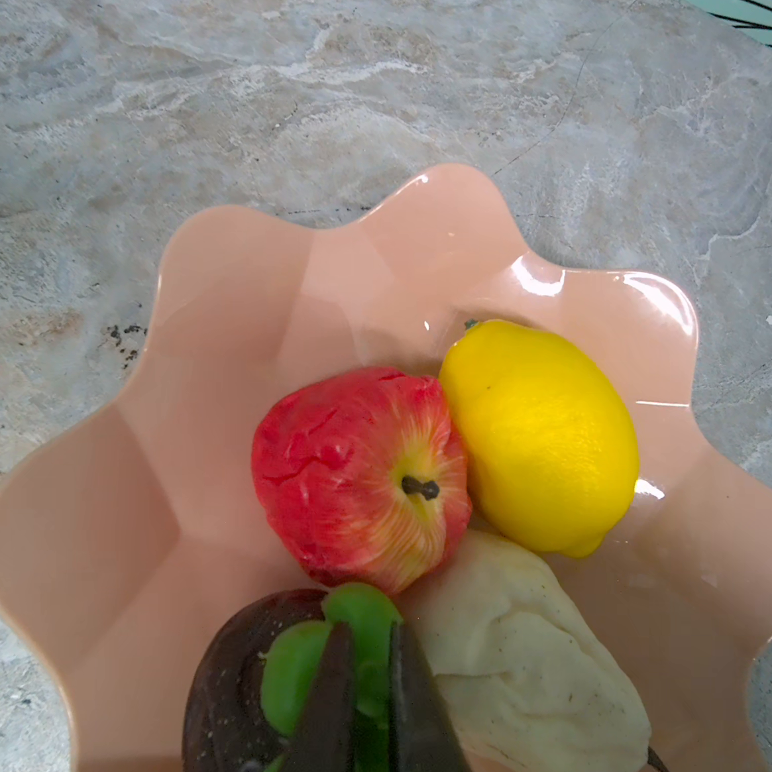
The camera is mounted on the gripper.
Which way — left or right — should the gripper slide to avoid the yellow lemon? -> left
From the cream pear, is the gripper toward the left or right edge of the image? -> left
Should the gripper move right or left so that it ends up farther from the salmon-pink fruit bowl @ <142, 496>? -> right
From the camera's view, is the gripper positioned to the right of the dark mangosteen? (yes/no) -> yes
